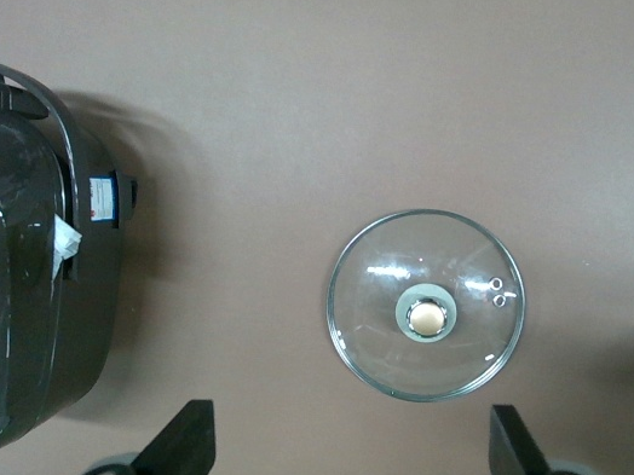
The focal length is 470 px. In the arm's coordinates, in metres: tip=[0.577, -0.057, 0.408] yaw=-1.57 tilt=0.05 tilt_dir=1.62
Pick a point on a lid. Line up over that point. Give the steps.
Lid: at (464, 345)
Spot straight below the gripper: (390, 274)
Gap right in the picture ≈ 0.089 m
Gap up in the picture ≈ -0.089 m
Picture right, in the arm's axes = (cos(yaw), sin(yaw)) = (cos(-1.57), sin(-1.57)) = (0.001, -1.000)
Picture up, in the arm's axes = (-sin(yaw), cos(yaw)) = (1.000, 0.001)
Move = gap right × picture right + gap up × picture up = 0.089 × (0.001, -1.000) + (-0.089) × (1.000, 0.001) = (-0.089, -0.089) m
Goal = tip + move = (0.577, -0.057) + (-0.089, -0.089) = (0.488, -0.146) m
Length of the move = √((-0.089)² + (-0.089)²) = 0.126 m
Lined up already (within 0.02 m)? 0.126 ≥ 0.02, so no
